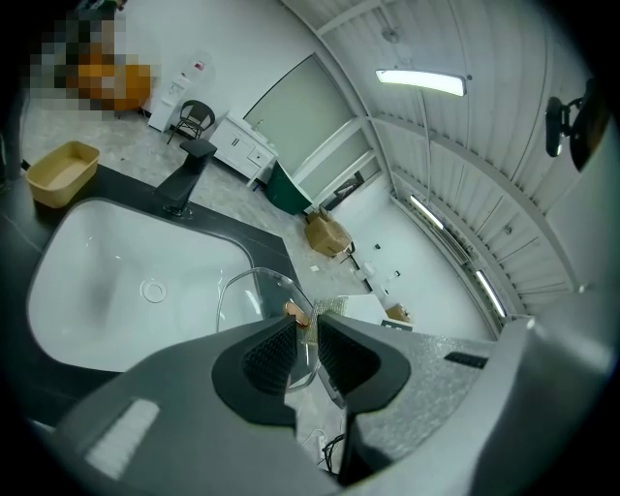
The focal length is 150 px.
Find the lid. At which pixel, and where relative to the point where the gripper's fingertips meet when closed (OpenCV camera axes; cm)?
(254, 302), offset (-13.5, 9.2, 21.7)

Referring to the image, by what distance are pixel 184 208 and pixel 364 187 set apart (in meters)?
4.687

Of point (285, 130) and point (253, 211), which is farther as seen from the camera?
point (285, 130)

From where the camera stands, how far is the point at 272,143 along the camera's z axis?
252.3 cm

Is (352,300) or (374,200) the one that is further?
(374,200)

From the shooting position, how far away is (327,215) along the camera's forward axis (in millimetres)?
3555

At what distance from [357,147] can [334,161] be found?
0.728 meters

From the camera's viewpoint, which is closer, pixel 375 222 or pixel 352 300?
pixel 352 300

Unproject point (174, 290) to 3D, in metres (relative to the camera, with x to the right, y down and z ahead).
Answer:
(-0.255, 0.092, 0.218)

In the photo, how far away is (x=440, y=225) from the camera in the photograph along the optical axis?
2.689 m

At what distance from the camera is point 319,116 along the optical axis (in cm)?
241.8

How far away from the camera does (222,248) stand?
1.193 feet

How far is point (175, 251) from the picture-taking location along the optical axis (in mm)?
260

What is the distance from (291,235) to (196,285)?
7.602 feet

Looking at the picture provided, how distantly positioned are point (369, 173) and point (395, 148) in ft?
3.941

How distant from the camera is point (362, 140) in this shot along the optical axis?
10.124ft

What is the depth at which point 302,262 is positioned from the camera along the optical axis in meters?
2.281

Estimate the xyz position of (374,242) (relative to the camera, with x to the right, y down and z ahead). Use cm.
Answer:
(234.4, -0.4, 478.6)
